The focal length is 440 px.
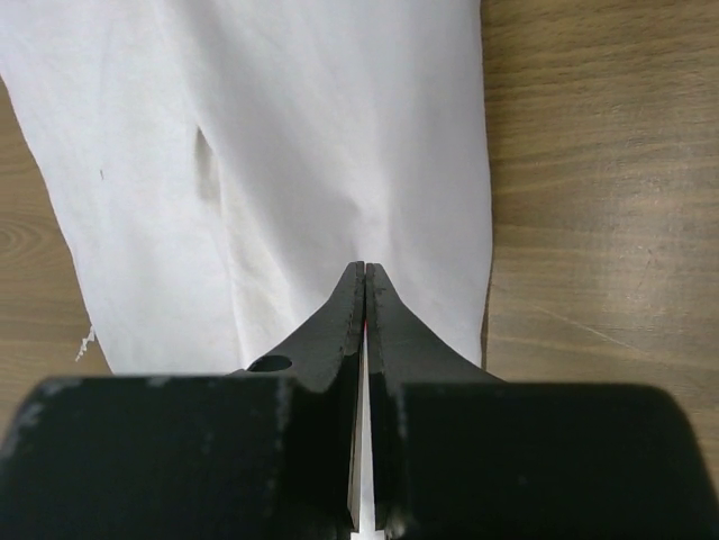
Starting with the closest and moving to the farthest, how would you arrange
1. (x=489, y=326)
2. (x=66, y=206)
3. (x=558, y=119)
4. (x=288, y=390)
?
(x=288, y=390) < (x=558, y=119) < (x=489, y=326) < (x=66, y=206)

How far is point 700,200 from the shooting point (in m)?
0.140

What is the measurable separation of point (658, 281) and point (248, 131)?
160mm

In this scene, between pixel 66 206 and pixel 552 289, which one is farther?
pixel 66 206

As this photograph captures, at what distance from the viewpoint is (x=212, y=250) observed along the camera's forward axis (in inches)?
8.14

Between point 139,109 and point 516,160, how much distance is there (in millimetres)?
161

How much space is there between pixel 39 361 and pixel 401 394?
362 mm

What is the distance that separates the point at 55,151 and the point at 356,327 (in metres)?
0.210

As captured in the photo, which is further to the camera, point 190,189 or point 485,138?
point 190,189

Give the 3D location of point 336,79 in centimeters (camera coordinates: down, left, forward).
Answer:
(-6.9, 1.0, 15.6)

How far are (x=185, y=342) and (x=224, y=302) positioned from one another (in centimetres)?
4.4

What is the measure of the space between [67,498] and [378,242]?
0.158 m

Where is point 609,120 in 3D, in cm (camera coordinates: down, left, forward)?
(-4.9, -7.9, 14.1)

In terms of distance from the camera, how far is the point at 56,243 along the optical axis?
25.5 centimetres

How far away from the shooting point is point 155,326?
244 mm

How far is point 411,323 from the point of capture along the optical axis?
9.6cm

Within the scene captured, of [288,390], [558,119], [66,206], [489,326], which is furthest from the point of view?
[66,206]

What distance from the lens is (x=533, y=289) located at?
0.555ft

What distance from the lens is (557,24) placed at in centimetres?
13.5

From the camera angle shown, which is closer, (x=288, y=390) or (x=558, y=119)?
(x=288, y=390)

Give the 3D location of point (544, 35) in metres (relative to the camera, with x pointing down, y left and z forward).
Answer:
(-0.075, -0.057, 0.138)

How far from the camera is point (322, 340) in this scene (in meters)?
0.089

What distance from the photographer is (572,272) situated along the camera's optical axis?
0.531ft
